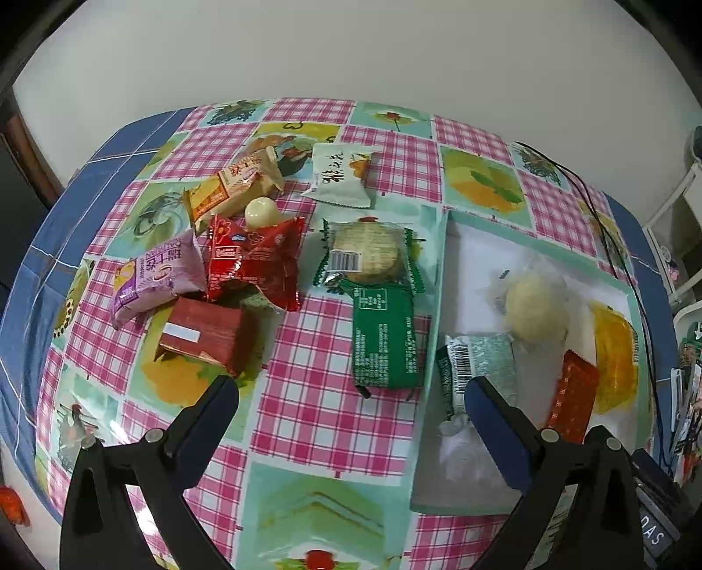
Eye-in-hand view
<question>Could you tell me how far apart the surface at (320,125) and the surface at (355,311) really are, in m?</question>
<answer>0.277 m</answer>
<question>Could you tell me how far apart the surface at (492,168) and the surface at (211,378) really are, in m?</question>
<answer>0.390 m</answer>
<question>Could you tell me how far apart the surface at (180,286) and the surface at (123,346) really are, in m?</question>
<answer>0.093 m</answer>
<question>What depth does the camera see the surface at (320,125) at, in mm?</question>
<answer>304 mm</answer>
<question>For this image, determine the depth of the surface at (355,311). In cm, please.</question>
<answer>17.7 cm</answer>
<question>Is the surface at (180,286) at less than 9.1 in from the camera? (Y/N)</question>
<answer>Y</answer>
